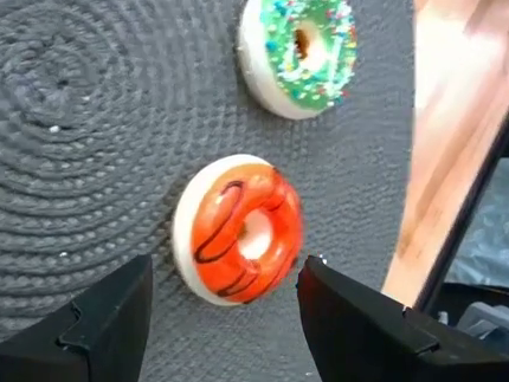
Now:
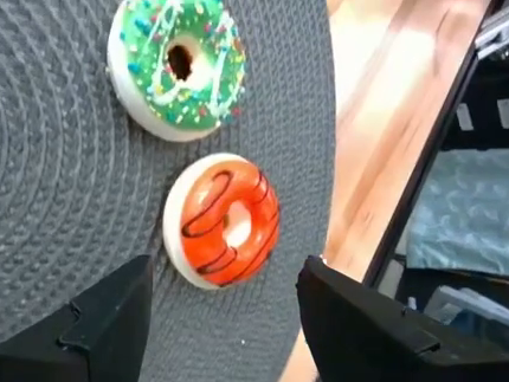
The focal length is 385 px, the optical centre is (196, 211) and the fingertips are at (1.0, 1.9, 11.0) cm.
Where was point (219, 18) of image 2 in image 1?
[338, 5]
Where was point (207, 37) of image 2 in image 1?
[327, 22]
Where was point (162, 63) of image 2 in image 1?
[292, 43]
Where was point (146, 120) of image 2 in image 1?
[270, 95]
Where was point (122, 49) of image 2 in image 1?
[261, 28]
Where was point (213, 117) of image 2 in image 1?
[327, 97]
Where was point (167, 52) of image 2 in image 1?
[292, 35]
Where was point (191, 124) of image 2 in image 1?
[307, 102]
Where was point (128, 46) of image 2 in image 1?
[267, 26]
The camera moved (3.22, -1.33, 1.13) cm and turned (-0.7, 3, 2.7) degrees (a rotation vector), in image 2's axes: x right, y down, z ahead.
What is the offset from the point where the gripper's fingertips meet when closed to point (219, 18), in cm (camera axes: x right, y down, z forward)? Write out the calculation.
Match in image 1: (338, 5)
Lens distortion: small
Without the rotation = (338, 5) rotated by (0.7, -3, -2.7) degrees = (307, -3)
Disparity in x = 307 − 219 = 88 px
Pixels from centre = 307 − 196 = 111 px
Depth = (focal length × move right − pixels from centre × move ahead) / disparity = (385 × 3.22 − 111 × 1.13) / 88 = (1239.7 − 125.43) / 88 = 1114.27 / 88 = 12.7 cm
Right of the camera = (x − centre x) × depth / focal length = (219 − 196) × 12.7 / 385 = 0.8 cm
Down from the camera = (y − centre y) × depth / focal length = (18 − 211) × 12.7 / 385 = -6.4 cm
From the fingertips = (right, down, depth) − fingertips = (0.8, -6.4, 12.7) − (1.0, 1.9, 11.0) = (-0.2, -8.3, 1.7) cm
Between the fingers? no
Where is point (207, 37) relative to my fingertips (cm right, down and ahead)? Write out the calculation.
Match in image 1: (327, 22)
Lens distortion: small
Without the rotation = (327, 22) rotated by (0.7, -3, -2.7) degrees = (297, 14)
Disparity in x = 297 − 207 = 90 px
Pixels from centre = 297 − 196 = 101 px
Depth = (focal length × move right − pixels from centre × move ahead) / disparity = (385 × 3.22 − 101 × 1.13) / 90 = (1239.7 − 114.13) / 90 = 1125.57 / 90 = 12.5 cm
Right of the camera = (x − centre x) × depth / focal length = (207 − 196) × 12.5 / 385 = 0.4 cm
Down from the camera = (y − centre y) × depth / focal length = (37 − 211) × 12.5 / 385 = -5.6 cm
From the fingertips = (right, down, depth) − fingertips = (0.4, -5.6, 12.5) − (1.0, 1.9, 11.0) = (-0.6, -7.5, 1.5) cm
Between the fingers? no
